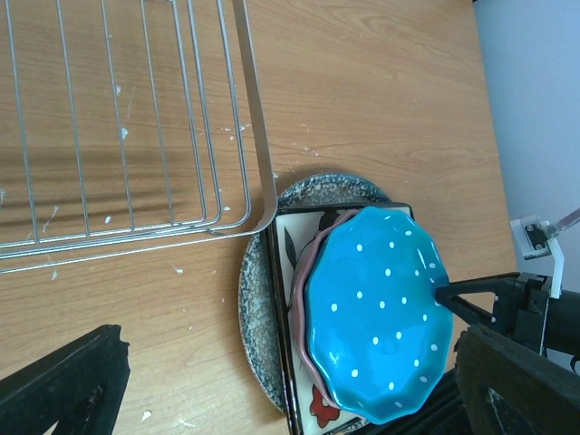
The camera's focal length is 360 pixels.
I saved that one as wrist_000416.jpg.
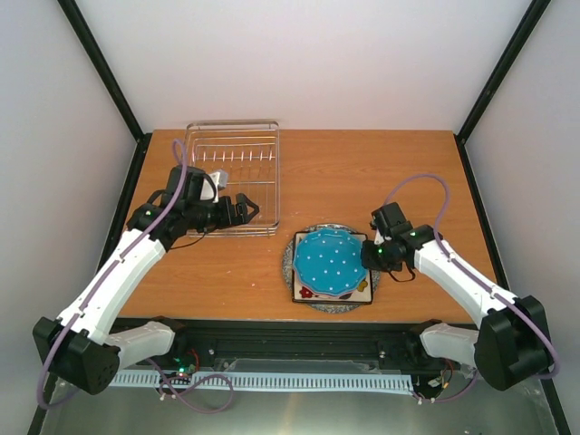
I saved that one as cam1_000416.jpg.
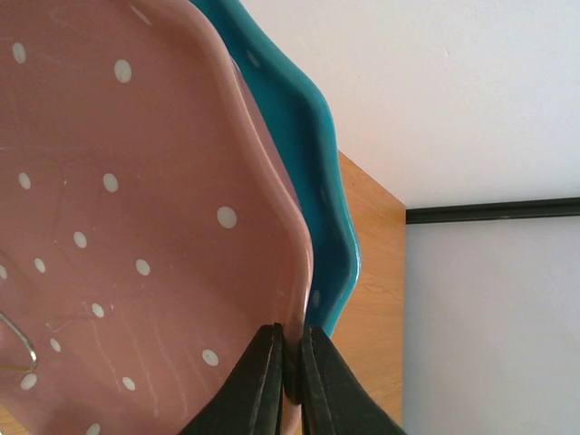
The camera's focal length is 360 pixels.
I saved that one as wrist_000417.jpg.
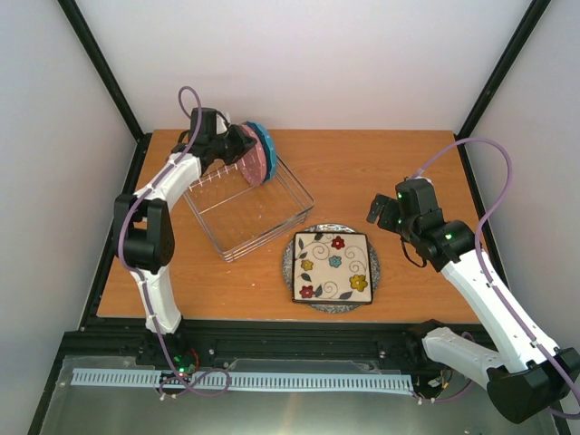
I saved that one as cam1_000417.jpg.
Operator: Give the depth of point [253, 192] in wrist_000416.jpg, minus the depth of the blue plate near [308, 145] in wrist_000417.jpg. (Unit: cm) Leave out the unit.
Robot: 24.7
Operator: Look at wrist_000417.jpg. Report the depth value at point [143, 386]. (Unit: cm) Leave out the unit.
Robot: 14.1
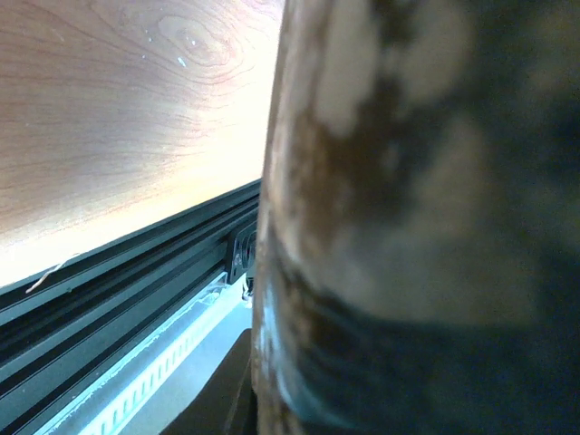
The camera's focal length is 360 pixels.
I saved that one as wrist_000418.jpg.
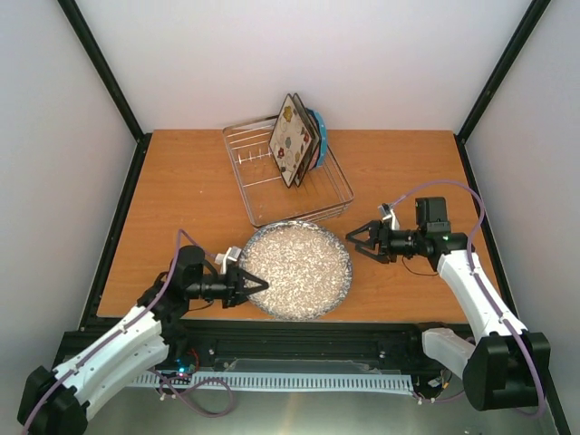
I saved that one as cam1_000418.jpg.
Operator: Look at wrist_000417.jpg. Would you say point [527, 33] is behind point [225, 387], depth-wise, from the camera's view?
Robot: yep
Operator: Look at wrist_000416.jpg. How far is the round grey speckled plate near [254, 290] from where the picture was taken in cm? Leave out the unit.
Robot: 32.9
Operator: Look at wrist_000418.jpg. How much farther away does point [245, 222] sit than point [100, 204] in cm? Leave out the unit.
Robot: 22.8
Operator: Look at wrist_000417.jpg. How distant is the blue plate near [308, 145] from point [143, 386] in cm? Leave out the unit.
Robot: 11.5
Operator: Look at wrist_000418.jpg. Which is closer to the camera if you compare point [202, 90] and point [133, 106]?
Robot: point [133, 106]
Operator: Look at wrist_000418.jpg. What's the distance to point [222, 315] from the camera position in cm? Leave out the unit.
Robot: 45.1
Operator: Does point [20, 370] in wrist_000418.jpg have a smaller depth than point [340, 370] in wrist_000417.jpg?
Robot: nope
